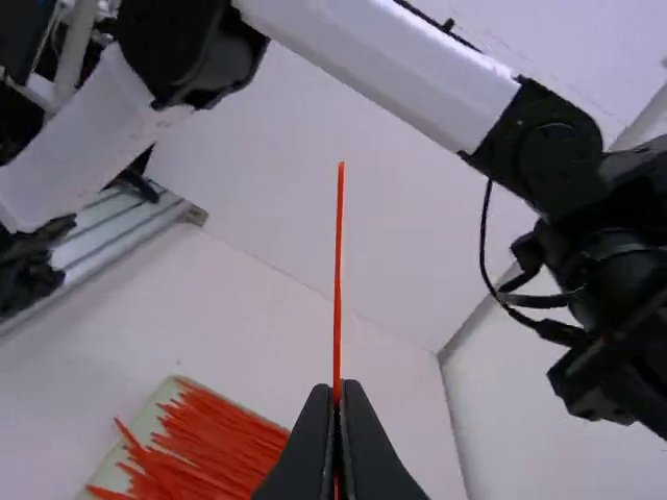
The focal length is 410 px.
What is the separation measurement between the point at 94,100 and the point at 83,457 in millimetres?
341

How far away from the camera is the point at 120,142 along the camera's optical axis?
31.2cm

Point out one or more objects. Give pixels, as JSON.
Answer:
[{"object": "strap", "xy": [338, 313]}]

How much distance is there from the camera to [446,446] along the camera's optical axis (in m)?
0.72

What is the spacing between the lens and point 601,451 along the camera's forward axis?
51.1 centimetres

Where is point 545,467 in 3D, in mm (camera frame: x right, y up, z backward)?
(297, -300, -571)

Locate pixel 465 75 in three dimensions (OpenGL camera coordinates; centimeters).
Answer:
(7.5, 10.4, -23.4)

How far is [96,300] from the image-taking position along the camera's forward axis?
57.2 centimetres

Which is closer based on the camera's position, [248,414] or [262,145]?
[248,414]

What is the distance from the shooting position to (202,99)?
0.32 metres

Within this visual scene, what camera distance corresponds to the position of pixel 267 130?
80.5 centimetres

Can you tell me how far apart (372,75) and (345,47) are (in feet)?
0.08

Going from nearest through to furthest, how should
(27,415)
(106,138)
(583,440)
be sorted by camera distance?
(106,138), (27,415), (583,440)

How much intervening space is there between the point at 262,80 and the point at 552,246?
2.170 ft

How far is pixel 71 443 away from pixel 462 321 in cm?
76.5

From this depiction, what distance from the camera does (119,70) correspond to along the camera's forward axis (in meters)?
0.28

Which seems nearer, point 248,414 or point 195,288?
point 248,414

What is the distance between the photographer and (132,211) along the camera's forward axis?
73.9 centimetres
